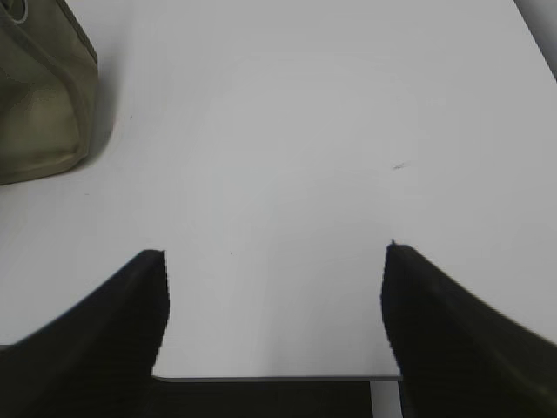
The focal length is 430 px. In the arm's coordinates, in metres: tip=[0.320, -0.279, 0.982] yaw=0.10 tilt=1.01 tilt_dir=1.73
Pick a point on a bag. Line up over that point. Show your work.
Bag: at (49, 74)
Going straight down, the gripper lands at: (301, 398)
Error right in the image ~ -0.197 m
Error up in the image ~ 0.240 m
Image right, in the arm's axes = (cos(yaw), sin(yaw)) = (cos(0.10), sin(0.10)) = (0.995, 0.100)
Image up, in the arm's axes = (-sin(yaw), cos(yaw)) = (-0.100, 0.995)
Move = error right * image right + error up * image up = -0.197 * (0.995, 0.100) + 0.240 * (-0.100, 0.995) = (-0.220, 0.219) m
Goal = tip + move = (0.320, -0.279) + (-0.220, 0.219) = (0.100, -0.060) m
Length of the move = sqrt((-0.220)**2 + 0.219**2) = 0.310 m
Lined up before moving (within 0.02 m)? 0.310 >= 0.02, so no
